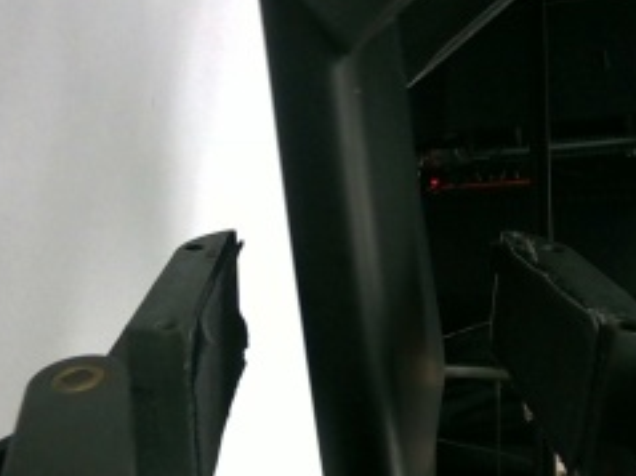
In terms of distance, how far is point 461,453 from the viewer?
5.974 feet

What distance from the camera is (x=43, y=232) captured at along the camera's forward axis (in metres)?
0.177

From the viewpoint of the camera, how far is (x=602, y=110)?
1.456 m

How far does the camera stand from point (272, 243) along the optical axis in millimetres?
310

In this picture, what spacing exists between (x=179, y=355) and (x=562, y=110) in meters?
1.602

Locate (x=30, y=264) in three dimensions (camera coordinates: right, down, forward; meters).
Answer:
(-0.086, 0.008, 0.172)

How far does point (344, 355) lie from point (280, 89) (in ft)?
0.112

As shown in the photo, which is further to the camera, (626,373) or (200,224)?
(200,224)

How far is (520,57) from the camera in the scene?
60.54 inches

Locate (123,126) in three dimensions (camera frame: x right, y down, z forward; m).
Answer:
(-0.071, -0.041, 0.210)

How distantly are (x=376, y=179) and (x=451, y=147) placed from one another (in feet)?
6.735

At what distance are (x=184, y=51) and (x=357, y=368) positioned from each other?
8.11 inches

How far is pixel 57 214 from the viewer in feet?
0.595

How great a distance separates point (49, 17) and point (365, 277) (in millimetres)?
161

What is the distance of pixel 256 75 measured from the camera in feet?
0.987

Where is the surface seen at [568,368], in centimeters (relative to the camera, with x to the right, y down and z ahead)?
(3.3, 1.7, 7.6)

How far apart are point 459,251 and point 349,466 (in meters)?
1.841

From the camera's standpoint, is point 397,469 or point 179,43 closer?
point 397,469

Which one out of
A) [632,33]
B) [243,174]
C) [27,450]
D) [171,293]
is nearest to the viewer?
[27,450]

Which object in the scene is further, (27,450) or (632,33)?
(632,33)

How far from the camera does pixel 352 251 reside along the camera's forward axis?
0.072 metres

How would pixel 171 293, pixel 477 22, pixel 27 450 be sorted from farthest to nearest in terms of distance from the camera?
pixel 477 22 > pixel 171 293 > pixel 27 450

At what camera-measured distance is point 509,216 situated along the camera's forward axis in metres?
1.913
